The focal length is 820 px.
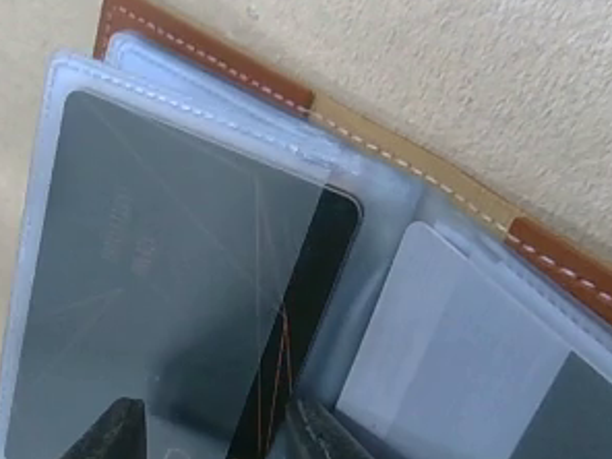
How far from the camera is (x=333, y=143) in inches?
5.34

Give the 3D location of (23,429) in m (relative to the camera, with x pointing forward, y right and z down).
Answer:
(0.165, -0.060, 0.042)

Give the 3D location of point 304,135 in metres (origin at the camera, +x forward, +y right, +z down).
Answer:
(0.137, 0.000, -0.015)

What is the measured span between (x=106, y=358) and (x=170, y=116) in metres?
0.049

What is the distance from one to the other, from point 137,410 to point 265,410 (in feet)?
0.082

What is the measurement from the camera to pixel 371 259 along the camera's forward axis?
130 millimetres

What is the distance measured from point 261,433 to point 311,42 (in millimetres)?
70

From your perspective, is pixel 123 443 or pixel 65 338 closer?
pixel 123 443

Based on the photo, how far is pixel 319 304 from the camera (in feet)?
0.446

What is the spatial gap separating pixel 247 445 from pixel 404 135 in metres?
0.063

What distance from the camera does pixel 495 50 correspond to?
0.408 ft

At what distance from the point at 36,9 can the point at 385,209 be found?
11.5cm

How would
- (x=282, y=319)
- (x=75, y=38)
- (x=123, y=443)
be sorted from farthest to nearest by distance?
(x=75, y=38), (x=282, y=319), (x=123, y=443)

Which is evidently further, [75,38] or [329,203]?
[75,38]

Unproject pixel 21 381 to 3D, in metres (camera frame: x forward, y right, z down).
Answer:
(0.162, -0.059, 0.031)

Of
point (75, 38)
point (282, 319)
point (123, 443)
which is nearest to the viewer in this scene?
point (123, 443)

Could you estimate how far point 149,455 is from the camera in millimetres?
157

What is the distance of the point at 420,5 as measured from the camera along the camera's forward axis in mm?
132

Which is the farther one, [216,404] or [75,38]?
[75,38]

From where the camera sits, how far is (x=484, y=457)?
4.49 inches

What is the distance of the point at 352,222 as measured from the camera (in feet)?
0.428

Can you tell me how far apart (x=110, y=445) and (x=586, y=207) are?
0.243ft

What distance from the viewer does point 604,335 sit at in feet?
0.348
